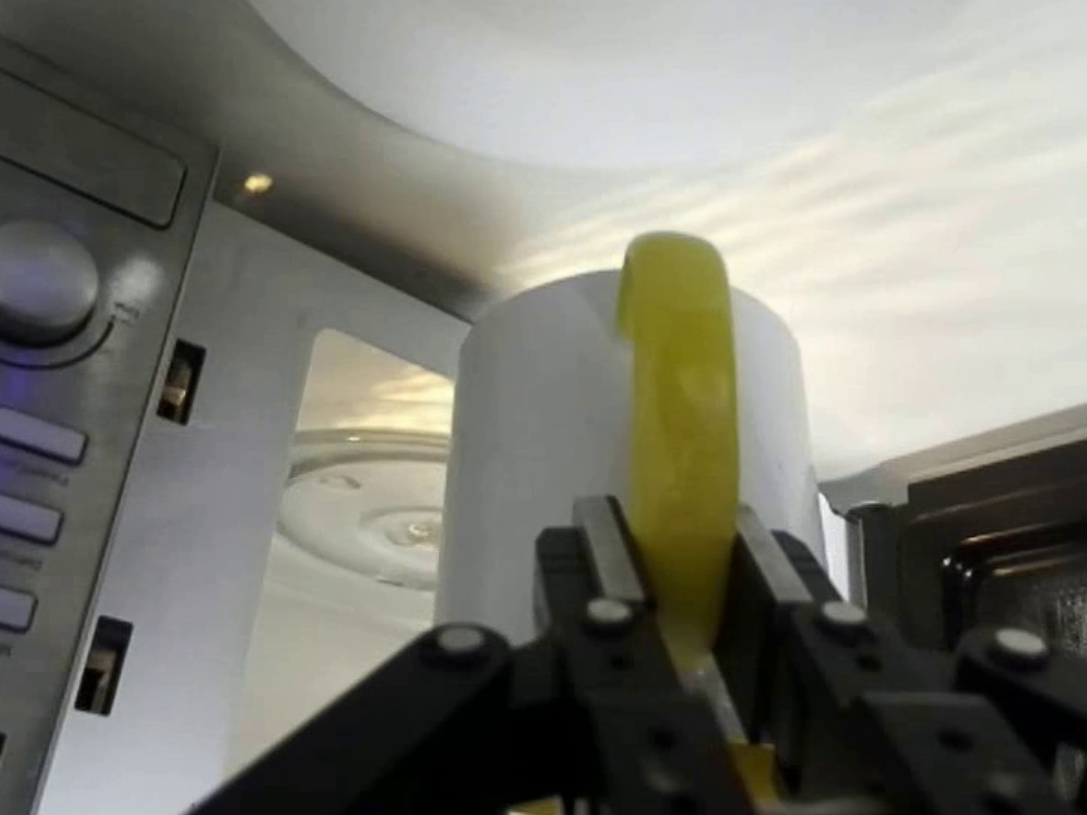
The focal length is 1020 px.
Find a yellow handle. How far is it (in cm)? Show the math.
Location: (675, 290)
Edges: (671, 234), (689, 669)
Apparent span = √((689 - 671)² + (669 - 234)²) = 435 px
Physical span ≈ 7.4 cm
Distance = focal length × physical span / apparent span = 1020 × 7.4 / 435 = 17.4 cm
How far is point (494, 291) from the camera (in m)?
0.399
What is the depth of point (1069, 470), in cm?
42.0
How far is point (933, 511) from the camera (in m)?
0.461
